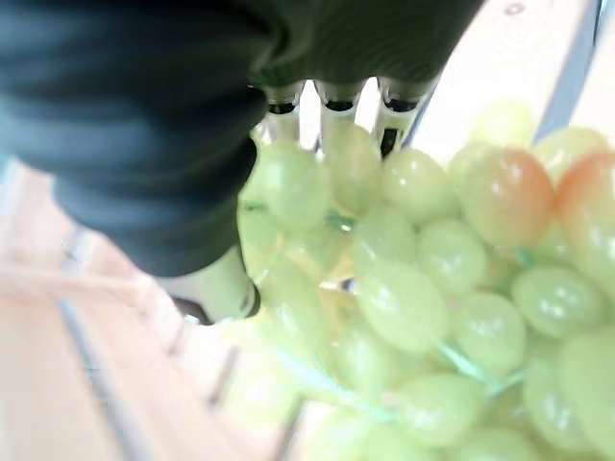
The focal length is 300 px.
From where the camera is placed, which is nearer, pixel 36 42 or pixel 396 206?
pixel 36 42

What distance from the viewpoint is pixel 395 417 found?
0.342 feet

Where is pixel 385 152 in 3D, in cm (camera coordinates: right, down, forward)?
(4.0, -4.1, 13.3)

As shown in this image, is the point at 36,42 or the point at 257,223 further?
the point at 257,223

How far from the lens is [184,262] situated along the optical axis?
0.066 m

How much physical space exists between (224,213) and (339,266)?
7.8cm

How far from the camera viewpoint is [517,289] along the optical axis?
0.102 m

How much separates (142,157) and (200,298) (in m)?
0.043

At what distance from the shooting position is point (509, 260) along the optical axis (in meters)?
0.107

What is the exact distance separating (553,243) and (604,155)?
2.8 centimetres

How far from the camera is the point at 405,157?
0.393ft

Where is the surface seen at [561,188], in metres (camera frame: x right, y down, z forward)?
(0.082, -0.017, 0.092)

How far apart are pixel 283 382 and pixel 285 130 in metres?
0.110

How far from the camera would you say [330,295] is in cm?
12.3

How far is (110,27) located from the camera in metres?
0.036

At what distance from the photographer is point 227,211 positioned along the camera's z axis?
6.2 cm

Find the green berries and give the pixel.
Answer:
(404, 308)
